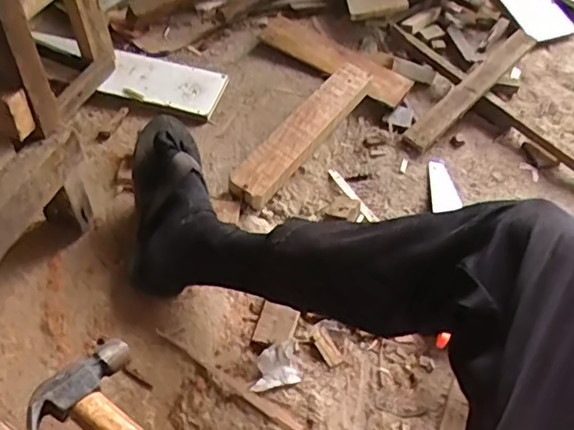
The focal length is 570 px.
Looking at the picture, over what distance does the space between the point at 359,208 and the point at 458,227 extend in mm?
360

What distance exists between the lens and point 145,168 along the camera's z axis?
0.796 meters

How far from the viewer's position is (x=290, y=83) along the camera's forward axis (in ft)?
3.606

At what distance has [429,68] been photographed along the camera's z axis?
46.52 inches

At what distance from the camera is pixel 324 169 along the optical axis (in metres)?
1.001

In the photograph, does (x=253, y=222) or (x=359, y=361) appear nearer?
(x=359, y=361)

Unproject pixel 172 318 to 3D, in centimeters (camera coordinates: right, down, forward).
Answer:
(-15.2, 13.9, 75.9)

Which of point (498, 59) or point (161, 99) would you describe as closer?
point (161, 99)

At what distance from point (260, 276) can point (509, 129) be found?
67.6 cm

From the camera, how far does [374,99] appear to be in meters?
1.105

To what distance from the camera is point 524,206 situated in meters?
0.553

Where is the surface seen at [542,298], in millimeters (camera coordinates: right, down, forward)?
(220, 72, 491)

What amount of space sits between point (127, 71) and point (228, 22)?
0.850 ft

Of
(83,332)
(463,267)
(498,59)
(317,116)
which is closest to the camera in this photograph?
(463,267)

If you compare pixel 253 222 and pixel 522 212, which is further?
pixel 253 222

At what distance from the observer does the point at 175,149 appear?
803 millimetres

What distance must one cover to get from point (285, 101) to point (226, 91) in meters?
0.109

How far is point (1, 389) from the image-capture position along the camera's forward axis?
0.690 meters

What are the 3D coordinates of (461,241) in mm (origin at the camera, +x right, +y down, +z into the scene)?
(171, 26, 559)

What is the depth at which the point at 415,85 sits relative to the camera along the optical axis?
115.6 centimetres

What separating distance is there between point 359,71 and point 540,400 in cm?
76.1

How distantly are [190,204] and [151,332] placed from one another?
177 mm

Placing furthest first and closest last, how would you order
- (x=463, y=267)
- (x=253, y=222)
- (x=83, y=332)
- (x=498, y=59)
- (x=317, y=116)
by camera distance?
(x=498, y=59), (x=317, y=116), (x=253, y=222), (x=83, y=332), (x=463, y=267)
